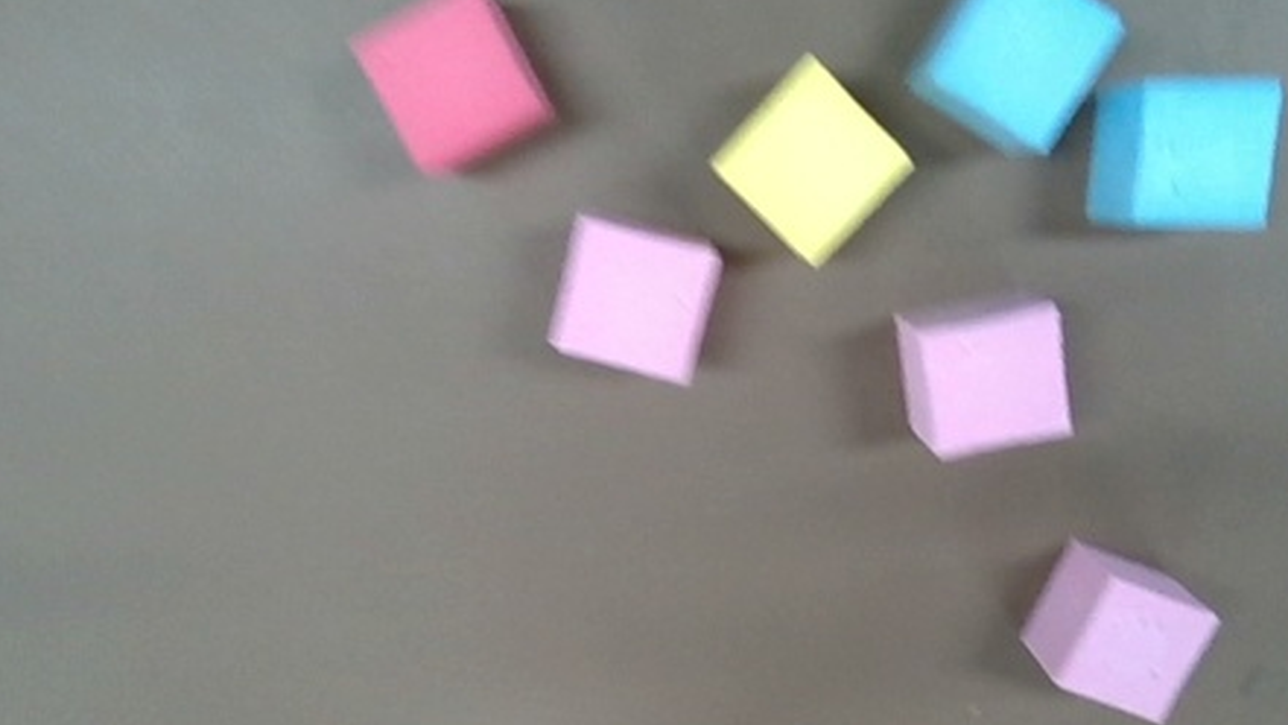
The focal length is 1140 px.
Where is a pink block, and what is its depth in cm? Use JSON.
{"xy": [448, 68], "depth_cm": 48.3}
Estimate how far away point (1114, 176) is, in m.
0.521
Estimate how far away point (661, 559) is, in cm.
60.9
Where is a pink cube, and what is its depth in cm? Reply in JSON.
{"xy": [1117, 632], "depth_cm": 55.7}
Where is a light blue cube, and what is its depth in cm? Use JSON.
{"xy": [1023, 39], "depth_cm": 47.9}
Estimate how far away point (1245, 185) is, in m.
0.496
